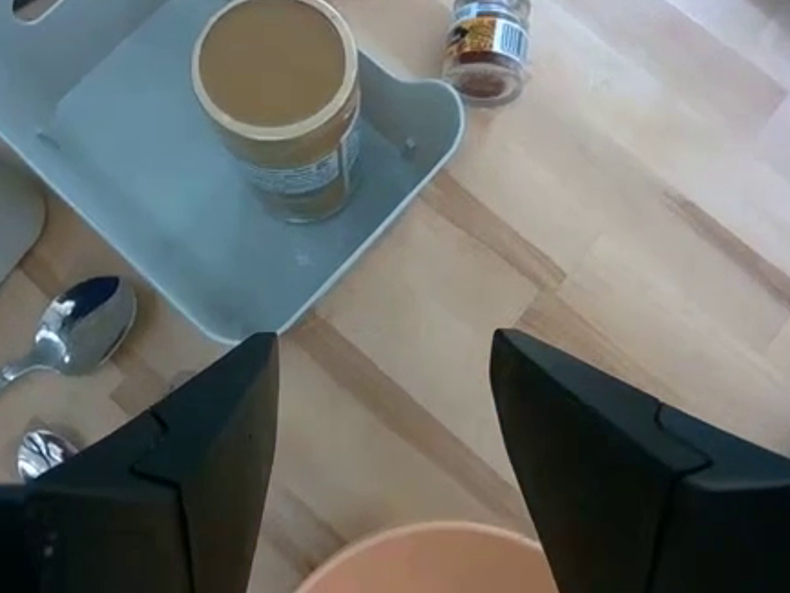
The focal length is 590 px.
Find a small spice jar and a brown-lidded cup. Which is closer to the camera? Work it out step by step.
Small spice jar: at (489, 39), depth ≈ 28.7 cm
Brown-lidded cup: at (278, 101), depth ≈ 20.4 cm
Comparison: 20.4 < 28.7
Closer to the camera: brown-lidded cup
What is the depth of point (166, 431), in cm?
6.7
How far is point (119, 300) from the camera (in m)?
0.273
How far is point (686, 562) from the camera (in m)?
0.057
